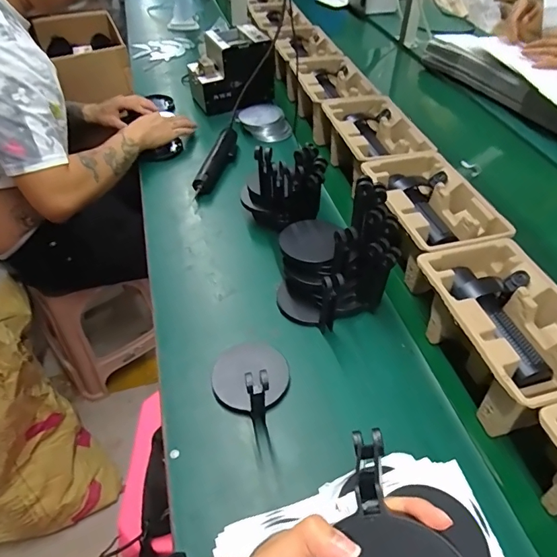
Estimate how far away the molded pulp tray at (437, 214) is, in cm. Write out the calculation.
Opposite edges: (361, 166), (515, 232)
Real size parallel to the image plane ≈ 27.0 cm
Apparent size = √((515 − 361)² + (232 − 166)²) = 168 px
Focal length ≈ 430 px
Distance = focal length × real size ÷ apparent size = 430 × 27.0 ÷ 168 = 69.1 cm
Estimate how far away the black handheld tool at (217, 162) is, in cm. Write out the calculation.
Opposite edges: (235, 131), (196, 198)
Real size parallel to the image plane ≈ 15.8 cm
Apparent size = √((235 − 196)² + (198 − 131)²) = 78 px
Distance = focal length × real size ÷ apparent size = 430 × 15.8 ÷ 78 = 87.1 cm
